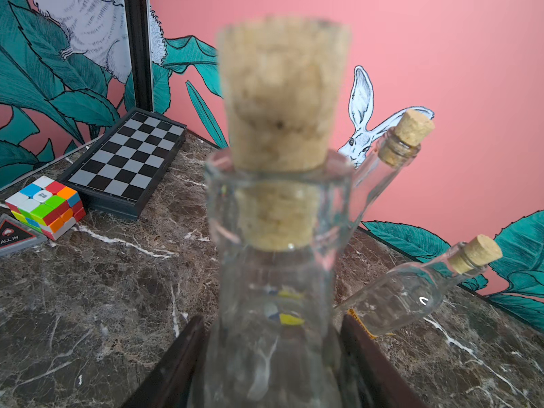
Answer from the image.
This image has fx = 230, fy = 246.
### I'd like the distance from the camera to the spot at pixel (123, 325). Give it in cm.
approx. 31.5 cm

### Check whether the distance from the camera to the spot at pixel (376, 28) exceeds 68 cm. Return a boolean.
false

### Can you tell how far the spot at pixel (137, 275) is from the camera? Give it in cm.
approx. 35.6 cm

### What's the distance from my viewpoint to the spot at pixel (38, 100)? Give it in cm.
approx. 39.7 cm

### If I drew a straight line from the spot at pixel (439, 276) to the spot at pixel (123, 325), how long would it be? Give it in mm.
approx. 391 mm

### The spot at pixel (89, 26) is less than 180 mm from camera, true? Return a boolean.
false

